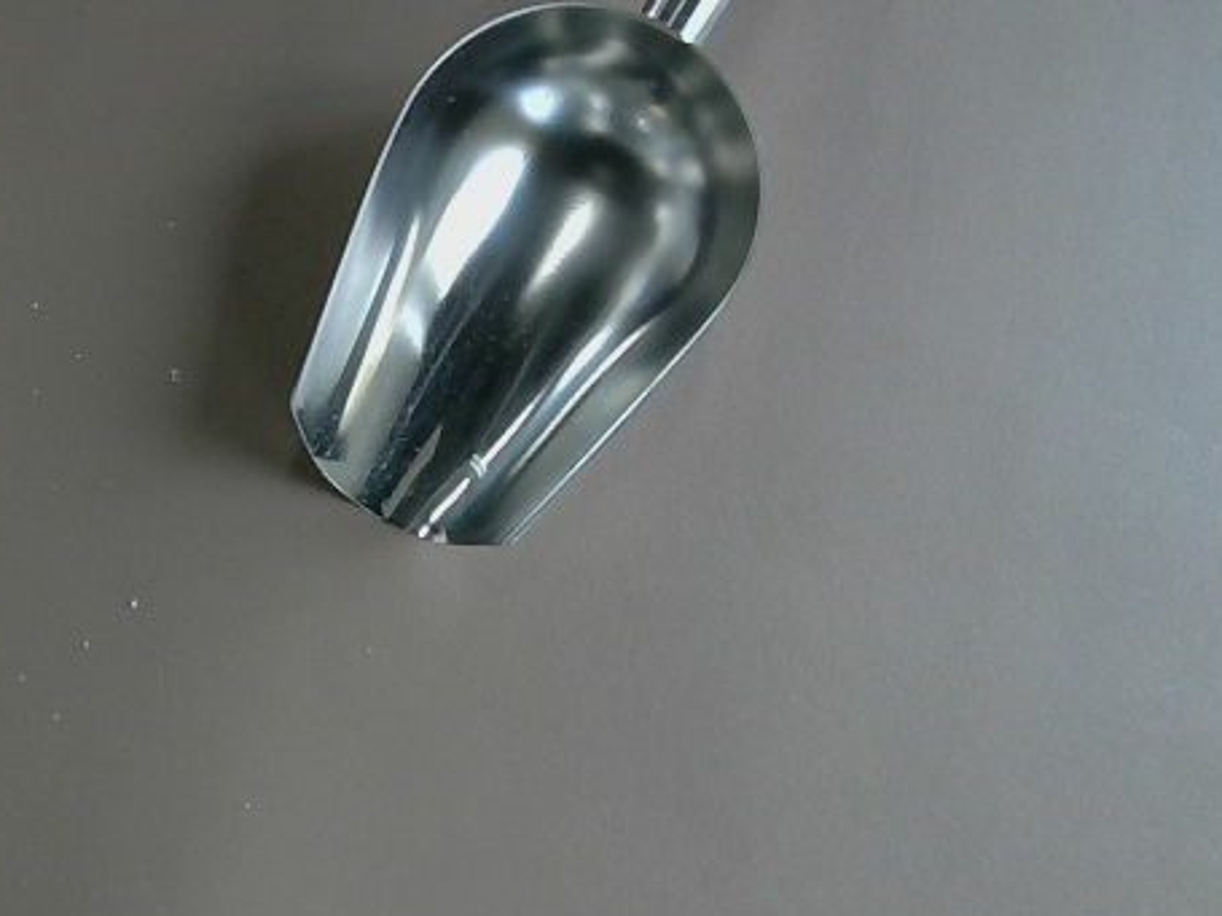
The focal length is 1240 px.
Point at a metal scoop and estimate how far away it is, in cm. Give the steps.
Pixel: (557, 221)
Opposite edges: (455, 48), (757, 186)
Size in the image = √((757 - 455)² + (186 - 48)²) = 332 px
Actual size ≈ 8.6 cm
Distance = focal length · actual size / size in the image = 1240 · 8.6 / 332 = 32.1 cm
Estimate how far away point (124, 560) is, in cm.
34.2
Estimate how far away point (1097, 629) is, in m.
0.352
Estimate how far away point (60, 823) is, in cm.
33.1
